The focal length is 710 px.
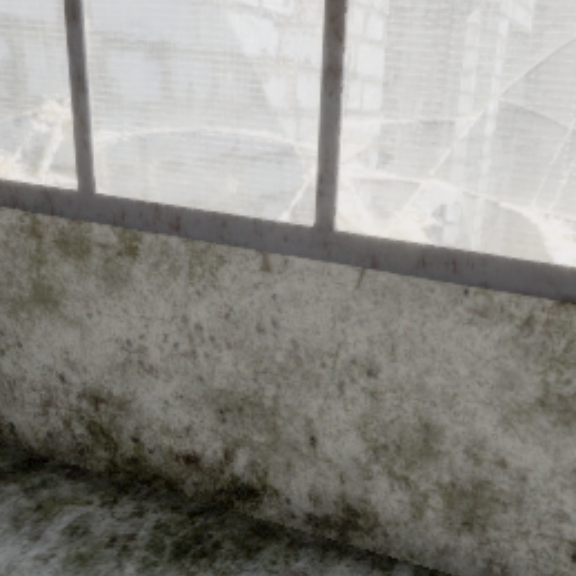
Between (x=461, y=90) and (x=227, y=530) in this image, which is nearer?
(x=227, y=530)

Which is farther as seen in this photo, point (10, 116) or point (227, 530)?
point (10, 116)

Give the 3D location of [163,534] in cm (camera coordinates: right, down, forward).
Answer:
(-34, 69, 198)

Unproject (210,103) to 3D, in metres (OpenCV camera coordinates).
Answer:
(-0.37, -0.93, 3.94)

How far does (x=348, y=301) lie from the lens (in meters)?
1.77

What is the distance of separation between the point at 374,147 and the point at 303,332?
445cm

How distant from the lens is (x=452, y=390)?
1.69 meters

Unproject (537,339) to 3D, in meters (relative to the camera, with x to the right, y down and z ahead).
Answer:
(0.57, 0.12, 1.56)

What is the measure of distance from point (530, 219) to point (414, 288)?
657 centimetres

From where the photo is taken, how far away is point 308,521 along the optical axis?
1978mm

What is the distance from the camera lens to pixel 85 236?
2123 mm

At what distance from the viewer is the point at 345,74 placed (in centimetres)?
168

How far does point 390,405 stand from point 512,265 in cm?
48

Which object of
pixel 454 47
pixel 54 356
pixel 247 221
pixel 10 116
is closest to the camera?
pixel 247 221

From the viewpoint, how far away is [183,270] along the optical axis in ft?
6.53

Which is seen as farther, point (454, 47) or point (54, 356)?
point (454, 47)

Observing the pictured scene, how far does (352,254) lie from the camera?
5.71 feet

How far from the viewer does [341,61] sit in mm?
1658

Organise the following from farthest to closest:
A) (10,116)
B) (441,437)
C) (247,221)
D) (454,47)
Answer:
(454,47)
(10,116)
(247,221)
(441,437)

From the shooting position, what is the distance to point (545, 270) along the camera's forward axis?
152 cm

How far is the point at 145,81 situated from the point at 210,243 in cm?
180

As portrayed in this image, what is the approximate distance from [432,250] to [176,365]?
838 millimetres

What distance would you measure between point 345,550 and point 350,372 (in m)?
0.52
